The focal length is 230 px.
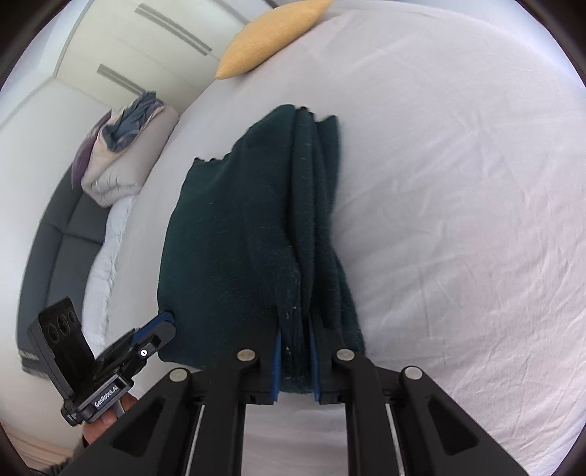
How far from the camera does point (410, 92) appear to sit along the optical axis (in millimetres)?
168

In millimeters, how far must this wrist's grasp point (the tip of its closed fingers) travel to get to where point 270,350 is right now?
47

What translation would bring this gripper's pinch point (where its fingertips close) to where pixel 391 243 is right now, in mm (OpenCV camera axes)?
(64, -41, 13)

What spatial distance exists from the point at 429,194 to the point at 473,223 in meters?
0.04

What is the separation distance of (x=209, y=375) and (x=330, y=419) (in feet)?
0.34

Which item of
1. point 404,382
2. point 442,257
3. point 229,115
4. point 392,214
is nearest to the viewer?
point 404,382

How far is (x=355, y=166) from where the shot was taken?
0.18 meters

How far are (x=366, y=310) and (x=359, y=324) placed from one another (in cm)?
1.0

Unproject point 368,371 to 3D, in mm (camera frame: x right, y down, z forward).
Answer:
(25, 42, 67)

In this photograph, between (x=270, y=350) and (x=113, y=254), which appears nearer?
(x=270, y=350)

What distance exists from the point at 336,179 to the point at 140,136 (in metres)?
1.43

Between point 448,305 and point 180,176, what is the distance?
62.3cm

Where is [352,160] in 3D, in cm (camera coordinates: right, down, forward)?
(5.2, -8.0, 18.8)

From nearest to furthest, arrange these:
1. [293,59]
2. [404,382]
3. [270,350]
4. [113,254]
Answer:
[404,382], [270,350], [293,59], [113,254]

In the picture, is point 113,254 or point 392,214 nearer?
point 392,214

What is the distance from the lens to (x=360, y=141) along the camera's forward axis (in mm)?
189

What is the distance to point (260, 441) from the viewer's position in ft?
0.46

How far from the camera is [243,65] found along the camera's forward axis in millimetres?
514

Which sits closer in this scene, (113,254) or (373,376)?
(373,376)

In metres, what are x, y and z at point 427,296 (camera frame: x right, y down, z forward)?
(0.079, 0.028, 0.116)

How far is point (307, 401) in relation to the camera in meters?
0.13

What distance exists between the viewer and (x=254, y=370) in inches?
2.86

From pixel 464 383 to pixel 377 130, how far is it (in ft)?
0.70

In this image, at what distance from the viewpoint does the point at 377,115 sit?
187 millimetres

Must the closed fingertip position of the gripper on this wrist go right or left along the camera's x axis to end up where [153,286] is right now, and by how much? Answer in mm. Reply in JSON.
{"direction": "left", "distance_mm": 279}

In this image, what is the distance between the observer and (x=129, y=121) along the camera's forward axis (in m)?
0.91

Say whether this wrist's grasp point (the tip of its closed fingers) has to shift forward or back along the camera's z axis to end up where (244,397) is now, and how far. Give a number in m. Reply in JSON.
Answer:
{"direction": "back", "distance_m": 0.066}
